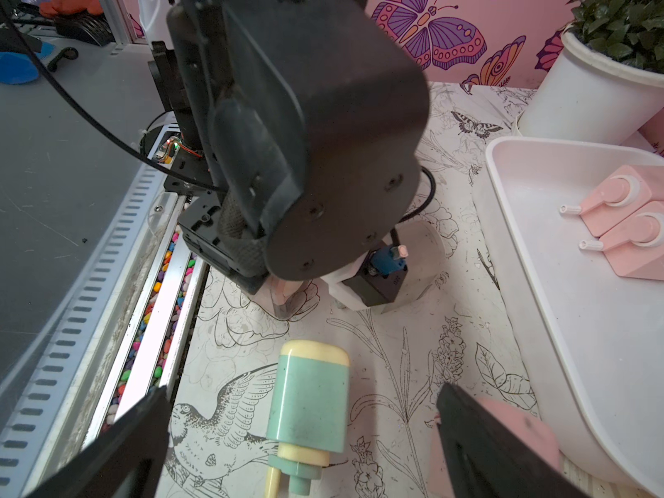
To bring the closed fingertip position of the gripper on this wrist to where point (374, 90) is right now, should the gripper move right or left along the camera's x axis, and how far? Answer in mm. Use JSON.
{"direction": "right", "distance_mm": 18}

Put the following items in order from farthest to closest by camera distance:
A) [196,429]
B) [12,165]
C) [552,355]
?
1. [12,165]
2. [552,355]
3. [196,429]

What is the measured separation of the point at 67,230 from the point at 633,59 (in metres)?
0.715

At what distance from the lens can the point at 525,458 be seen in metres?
0.070

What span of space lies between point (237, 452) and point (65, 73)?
679 millimetres

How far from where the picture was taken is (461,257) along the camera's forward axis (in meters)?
0.373

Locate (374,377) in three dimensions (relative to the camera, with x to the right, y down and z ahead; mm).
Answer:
(39, 116, 281)

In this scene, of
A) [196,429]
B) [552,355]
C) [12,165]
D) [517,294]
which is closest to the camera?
[196,429]

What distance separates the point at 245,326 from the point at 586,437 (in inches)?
11.42

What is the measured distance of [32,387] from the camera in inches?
9.02

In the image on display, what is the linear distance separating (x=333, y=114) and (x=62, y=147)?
1.735 ft

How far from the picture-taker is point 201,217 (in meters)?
0.175

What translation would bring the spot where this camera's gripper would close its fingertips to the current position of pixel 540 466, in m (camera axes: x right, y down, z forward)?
(0.055, -0.004, -0.027)

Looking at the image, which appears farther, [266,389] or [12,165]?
[12,165]

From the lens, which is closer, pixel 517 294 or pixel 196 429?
pixel 196 429

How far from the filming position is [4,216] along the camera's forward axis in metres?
0.309

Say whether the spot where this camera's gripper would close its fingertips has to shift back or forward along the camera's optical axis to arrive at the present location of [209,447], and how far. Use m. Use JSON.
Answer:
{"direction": "forward", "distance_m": 0.136}

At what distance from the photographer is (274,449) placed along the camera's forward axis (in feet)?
0.780

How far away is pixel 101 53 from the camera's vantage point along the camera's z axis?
522 millimetres

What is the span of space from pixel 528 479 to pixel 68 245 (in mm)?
431

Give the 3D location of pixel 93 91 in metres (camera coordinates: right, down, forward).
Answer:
(-0.427, -0.263, 0.456)

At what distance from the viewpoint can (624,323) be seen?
349 mm

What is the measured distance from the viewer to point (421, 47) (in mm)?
620

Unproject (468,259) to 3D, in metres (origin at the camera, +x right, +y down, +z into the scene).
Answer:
(0.169, 0.012, 0.372)

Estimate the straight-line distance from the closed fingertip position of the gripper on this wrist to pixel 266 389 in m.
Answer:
0.189

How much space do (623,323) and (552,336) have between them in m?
0.173

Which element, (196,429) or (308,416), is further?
(196,429)
